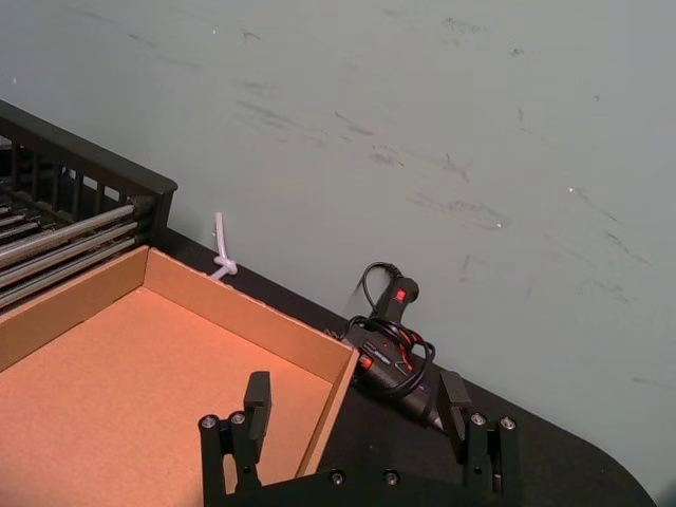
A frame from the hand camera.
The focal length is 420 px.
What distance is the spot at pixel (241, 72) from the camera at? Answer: About 39.0 centimeters from the camera.
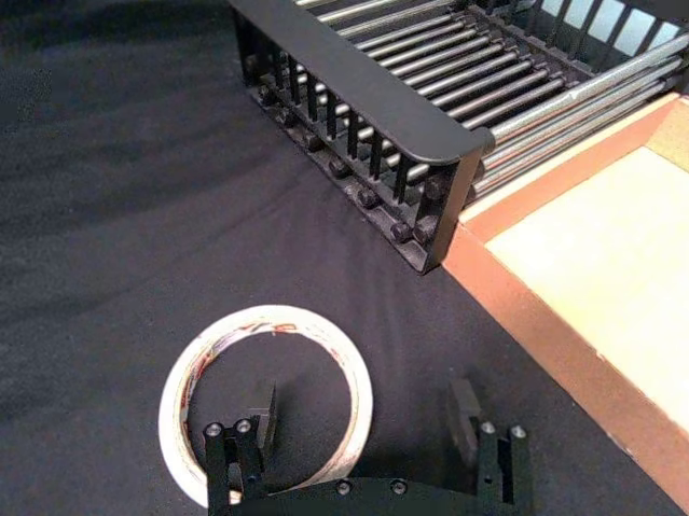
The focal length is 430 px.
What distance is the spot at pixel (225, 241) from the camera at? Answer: About 25.0 centimeters from the camera.
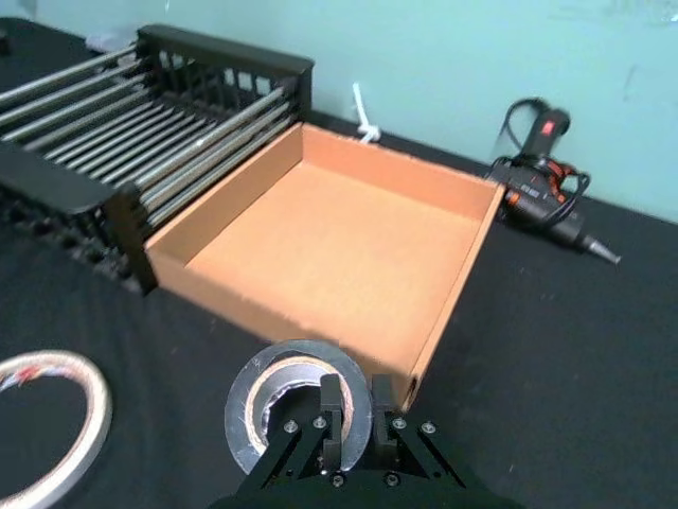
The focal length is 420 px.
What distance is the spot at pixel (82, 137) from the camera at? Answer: About 42.5 centimeters from the camera.
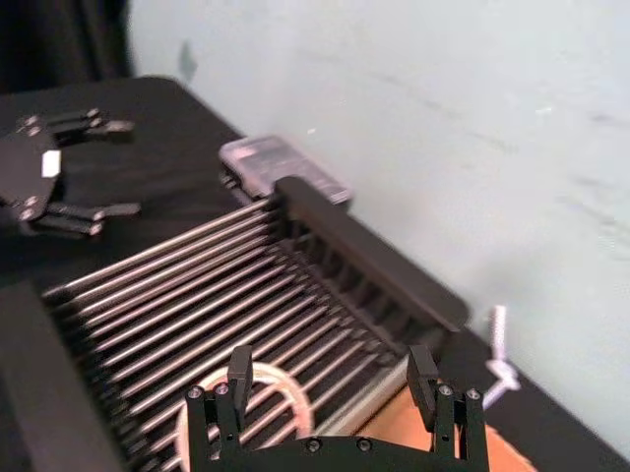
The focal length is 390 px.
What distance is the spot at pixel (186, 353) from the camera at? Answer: About 31.3 centimeters from the camera.
